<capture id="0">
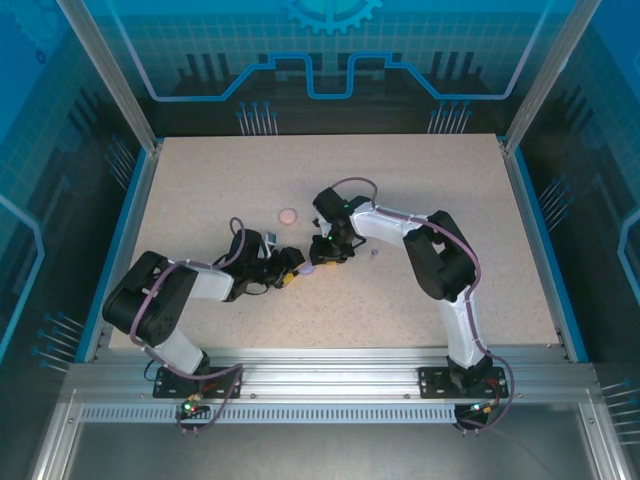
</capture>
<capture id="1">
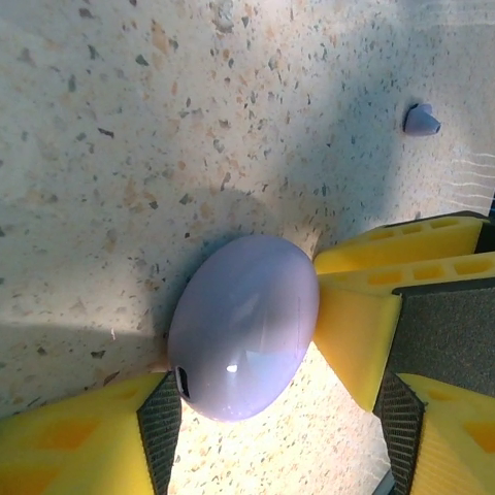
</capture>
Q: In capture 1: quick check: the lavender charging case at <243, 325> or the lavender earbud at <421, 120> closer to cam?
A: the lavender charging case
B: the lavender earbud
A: A
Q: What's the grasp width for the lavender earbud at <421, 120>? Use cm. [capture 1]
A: 1.5 centimetres
